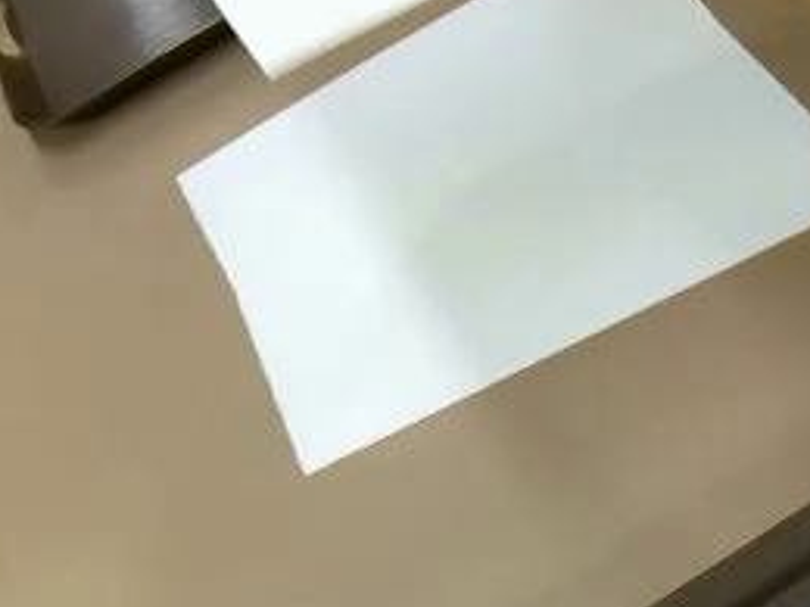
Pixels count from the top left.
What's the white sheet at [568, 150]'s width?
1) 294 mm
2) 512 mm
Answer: 1)
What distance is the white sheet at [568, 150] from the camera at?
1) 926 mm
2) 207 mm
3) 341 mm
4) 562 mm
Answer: 4)
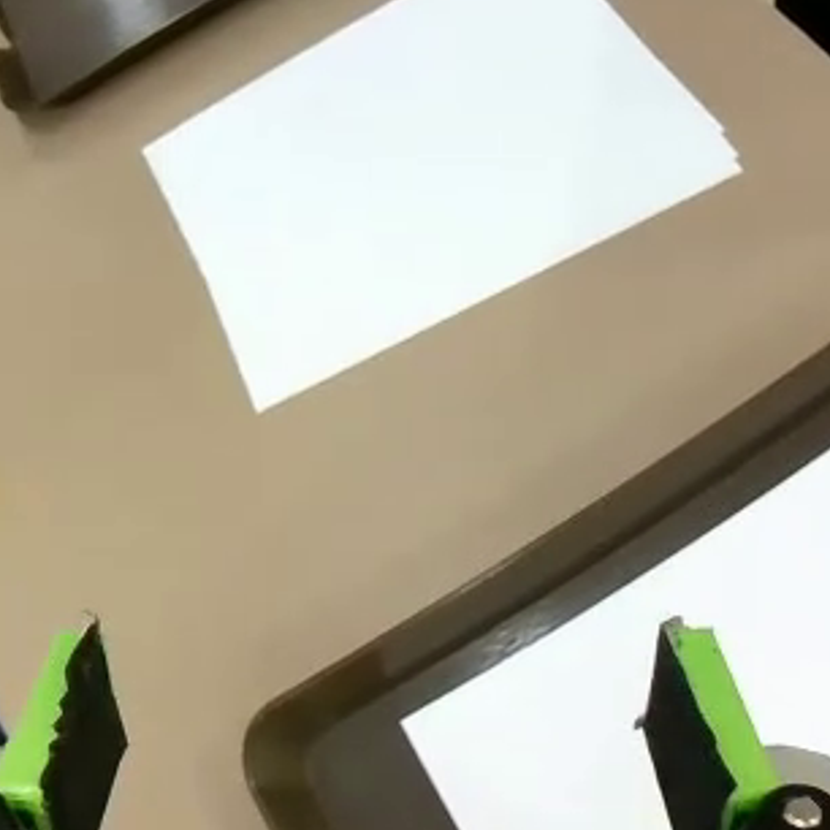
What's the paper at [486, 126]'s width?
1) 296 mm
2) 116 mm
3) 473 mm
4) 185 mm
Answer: 1)
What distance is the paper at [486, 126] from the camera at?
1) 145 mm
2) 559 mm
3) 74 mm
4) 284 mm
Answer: 2)
